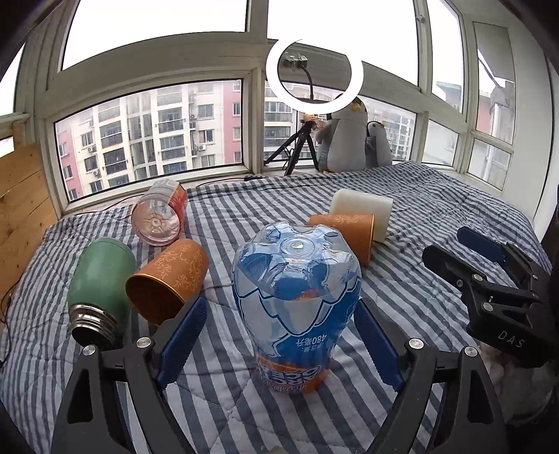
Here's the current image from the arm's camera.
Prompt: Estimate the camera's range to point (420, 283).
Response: 240 millimetres

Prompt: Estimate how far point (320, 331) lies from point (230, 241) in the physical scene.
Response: 249 millimetres

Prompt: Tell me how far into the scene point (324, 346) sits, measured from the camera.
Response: 96 millimetres

